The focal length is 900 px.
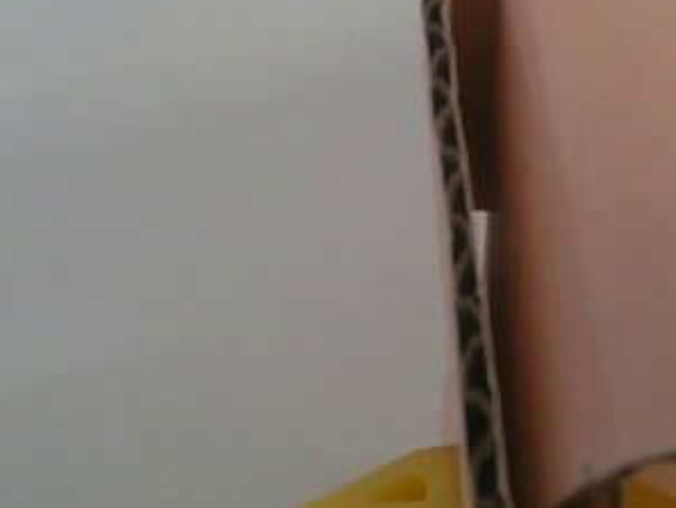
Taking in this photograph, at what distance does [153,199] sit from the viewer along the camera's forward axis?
0.162 metres

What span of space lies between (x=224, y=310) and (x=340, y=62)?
0.057 m

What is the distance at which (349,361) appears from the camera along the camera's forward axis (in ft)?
0.487

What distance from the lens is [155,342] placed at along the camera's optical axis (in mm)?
150

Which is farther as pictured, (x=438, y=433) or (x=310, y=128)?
(x=310, y=128)

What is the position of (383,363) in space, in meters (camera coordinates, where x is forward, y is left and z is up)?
(0.148, -0.008, -0.018)

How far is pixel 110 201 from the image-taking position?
0.162 m

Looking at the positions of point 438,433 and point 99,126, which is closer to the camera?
point 438,433

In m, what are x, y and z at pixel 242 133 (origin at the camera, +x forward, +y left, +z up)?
(0.169, 0.017, 0.023)

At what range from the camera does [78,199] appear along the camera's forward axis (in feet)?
0.531

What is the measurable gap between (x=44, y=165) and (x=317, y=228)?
0.050 m

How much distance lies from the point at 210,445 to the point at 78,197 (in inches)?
2.00

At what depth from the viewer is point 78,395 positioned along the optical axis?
0.478 feet

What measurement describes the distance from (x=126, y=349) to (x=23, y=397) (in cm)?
1.6

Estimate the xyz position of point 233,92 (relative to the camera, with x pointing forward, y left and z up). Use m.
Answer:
(0.173, 0.020, 0.031)

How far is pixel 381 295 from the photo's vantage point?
6.06 inches

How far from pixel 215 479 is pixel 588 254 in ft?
0.292

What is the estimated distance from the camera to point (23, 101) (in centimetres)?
17.1

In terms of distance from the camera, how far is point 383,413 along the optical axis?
0.144m
